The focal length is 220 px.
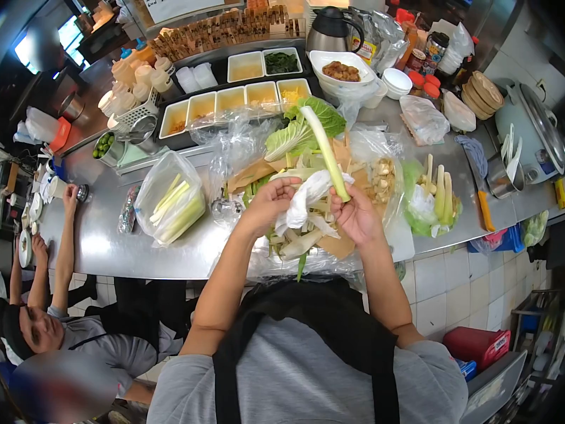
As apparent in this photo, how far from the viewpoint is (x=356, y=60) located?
45.7cm

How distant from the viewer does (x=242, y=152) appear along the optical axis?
50.6 cm

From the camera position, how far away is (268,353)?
0.233 metres

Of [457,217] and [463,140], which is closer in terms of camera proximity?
[457,217]

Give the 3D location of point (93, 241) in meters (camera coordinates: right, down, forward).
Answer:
(-0.689, 0.109, 0.563)

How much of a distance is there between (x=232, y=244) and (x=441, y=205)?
533mm

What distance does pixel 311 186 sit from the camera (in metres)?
0.369

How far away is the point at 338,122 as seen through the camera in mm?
510

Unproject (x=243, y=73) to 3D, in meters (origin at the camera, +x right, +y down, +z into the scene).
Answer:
(-0.126, -0.461, 0.605)

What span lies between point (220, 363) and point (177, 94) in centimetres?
71.1

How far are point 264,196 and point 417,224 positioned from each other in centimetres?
38.6

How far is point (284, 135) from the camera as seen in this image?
0.515 meters

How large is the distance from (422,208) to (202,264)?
590 millimetres

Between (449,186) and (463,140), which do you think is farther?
(463,140)

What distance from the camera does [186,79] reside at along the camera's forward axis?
0.518 metres

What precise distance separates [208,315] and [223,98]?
1.930 feet

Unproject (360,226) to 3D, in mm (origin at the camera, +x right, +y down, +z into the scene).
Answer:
(129, 23, 344)

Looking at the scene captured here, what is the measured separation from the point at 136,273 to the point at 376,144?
30.27 inches

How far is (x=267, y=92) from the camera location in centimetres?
59.3

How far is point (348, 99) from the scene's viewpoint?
0.485 meters

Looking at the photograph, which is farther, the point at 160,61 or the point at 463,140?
the point at 463,140
